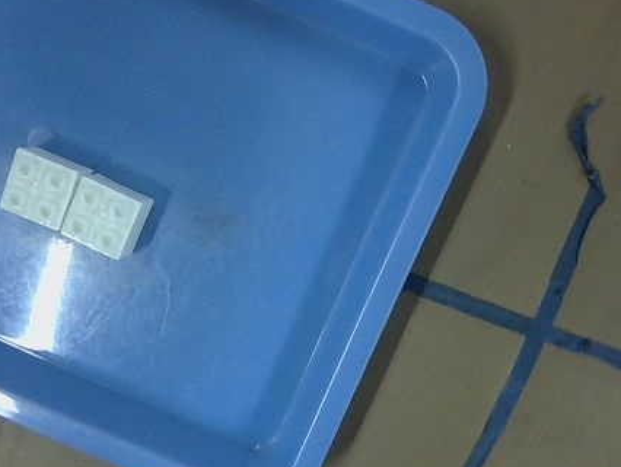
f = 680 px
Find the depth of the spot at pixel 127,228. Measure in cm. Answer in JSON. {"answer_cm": 34.1}
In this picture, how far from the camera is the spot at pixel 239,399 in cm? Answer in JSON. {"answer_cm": 36.7}
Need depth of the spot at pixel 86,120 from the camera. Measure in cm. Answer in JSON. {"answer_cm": 35.5}
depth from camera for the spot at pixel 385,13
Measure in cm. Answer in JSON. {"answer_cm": 30.5}
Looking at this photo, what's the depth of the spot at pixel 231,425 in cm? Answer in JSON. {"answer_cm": 36.9}
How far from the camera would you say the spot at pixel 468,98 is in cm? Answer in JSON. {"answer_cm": 30.3}
